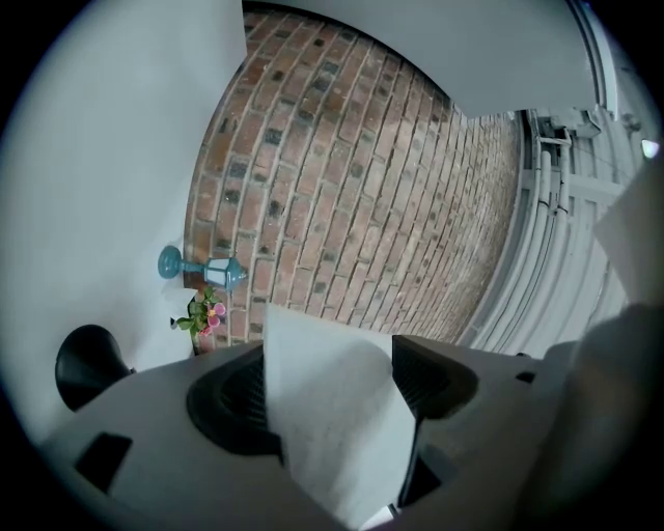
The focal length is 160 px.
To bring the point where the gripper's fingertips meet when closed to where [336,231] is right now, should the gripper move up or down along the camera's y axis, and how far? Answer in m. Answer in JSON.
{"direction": "up", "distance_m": 0.137}

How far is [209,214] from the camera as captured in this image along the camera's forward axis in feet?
1.034

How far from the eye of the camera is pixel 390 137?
1.265 feet

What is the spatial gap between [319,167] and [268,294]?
0.377 m

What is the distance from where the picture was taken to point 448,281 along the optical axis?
70.5 centimetres

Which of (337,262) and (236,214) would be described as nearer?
(236,214)

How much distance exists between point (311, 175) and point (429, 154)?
1.420ft

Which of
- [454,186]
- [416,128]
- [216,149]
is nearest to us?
[216,149]

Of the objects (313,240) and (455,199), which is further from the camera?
(455,199)

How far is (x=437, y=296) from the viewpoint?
0.709 metres

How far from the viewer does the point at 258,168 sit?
0.321 m

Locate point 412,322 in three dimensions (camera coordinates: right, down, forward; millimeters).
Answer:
(390, 305, 708)

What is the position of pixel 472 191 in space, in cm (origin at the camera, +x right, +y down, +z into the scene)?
(66.2, -33.7, 56.8)

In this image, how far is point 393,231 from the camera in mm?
496

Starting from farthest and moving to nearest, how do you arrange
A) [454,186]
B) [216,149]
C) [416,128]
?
1. [454,186]
2. [416,128]
3. [216,149]

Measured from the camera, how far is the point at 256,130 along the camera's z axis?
0.285 metres

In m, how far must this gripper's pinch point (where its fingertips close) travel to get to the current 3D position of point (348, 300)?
0.428

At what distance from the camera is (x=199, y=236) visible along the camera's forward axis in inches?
12.72

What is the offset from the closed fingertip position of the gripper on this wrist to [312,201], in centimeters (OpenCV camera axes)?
(-6.5, -20.9, 27.8)

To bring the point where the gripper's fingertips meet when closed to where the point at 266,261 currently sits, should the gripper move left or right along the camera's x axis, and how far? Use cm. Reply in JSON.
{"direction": "left", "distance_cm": 19.3}

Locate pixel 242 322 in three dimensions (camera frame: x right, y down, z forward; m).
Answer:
(-0.293, 0.193, 0.435)

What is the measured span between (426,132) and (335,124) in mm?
347

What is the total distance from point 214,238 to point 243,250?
8.2cm

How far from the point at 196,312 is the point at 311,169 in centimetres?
42.9

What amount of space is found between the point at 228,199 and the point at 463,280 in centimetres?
113.3

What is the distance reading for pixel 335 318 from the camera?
541 millimetres

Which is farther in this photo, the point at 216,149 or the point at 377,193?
the point at 377,193
